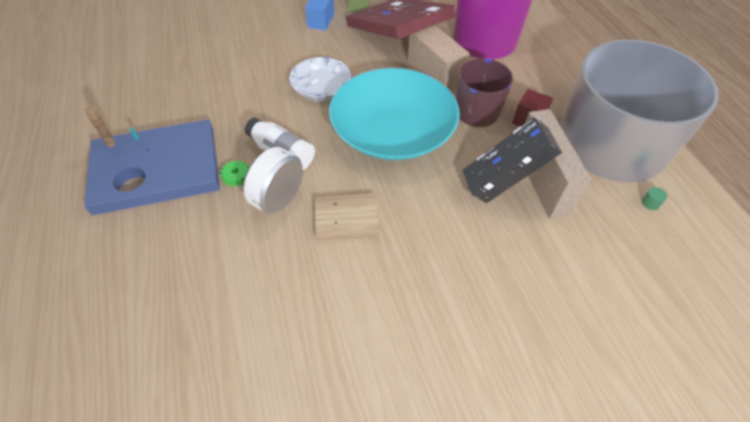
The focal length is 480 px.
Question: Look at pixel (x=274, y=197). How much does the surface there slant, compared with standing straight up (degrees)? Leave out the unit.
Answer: 0

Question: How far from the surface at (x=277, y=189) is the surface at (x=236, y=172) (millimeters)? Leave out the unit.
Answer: 113

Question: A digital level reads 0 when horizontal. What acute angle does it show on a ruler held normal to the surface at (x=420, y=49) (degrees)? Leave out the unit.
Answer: 1

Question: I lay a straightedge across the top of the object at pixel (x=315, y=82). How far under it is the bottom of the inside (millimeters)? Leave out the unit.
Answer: 15

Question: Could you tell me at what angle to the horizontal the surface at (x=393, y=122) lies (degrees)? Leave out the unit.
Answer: 0

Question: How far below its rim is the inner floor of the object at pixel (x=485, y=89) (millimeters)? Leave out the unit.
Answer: 67

